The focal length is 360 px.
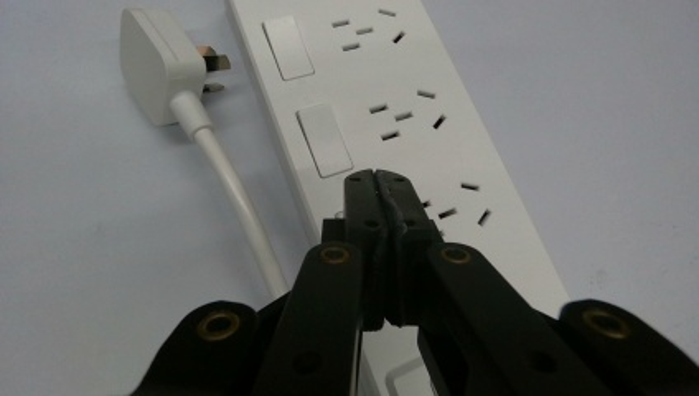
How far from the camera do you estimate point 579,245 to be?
176mm

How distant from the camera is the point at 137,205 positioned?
14.6cm

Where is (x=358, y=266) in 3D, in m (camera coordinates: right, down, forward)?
(0.002, 0.013, 0.070)

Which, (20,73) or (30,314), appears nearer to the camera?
(30,314)

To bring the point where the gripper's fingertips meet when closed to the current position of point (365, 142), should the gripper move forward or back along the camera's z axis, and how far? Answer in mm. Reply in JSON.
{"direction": "forward", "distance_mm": 31}

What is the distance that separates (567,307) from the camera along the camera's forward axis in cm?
6.2

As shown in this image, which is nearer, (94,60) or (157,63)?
(157,63)

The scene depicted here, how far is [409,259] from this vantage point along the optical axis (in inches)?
3.09

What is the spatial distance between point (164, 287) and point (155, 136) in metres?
0.065

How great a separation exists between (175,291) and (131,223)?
0.109 feet

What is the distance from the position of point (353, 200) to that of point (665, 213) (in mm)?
195

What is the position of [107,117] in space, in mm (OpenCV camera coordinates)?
(-105, -35, 154)

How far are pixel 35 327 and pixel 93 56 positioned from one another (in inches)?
4.51

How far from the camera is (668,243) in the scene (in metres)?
0.185

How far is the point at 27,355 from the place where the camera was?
0.127 m

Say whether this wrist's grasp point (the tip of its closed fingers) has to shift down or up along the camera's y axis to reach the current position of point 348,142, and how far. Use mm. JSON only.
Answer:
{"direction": "up", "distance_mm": 30}

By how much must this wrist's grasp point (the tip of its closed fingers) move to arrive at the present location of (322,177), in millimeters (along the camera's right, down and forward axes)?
(-20, -15, 24)

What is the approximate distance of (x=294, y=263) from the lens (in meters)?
0.151

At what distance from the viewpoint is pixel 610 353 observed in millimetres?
53

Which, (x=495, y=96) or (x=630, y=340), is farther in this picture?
(x=495, y=96)

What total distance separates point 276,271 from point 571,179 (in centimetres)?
15.8

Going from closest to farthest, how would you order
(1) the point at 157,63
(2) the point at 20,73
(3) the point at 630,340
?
(3) the point at 630,340
(1) the point at 157,63
(2) the point at 20,73

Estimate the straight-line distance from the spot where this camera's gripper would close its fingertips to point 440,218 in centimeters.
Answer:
3.8

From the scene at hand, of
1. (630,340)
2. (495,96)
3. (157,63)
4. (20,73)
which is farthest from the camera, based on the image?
(495,96)

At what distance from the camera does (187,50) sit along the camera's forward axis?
132mm

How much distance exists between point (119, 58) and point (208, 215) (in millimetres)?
85

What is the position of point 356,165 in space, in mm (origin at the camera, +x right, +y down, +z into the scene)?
(3, -13, 141)
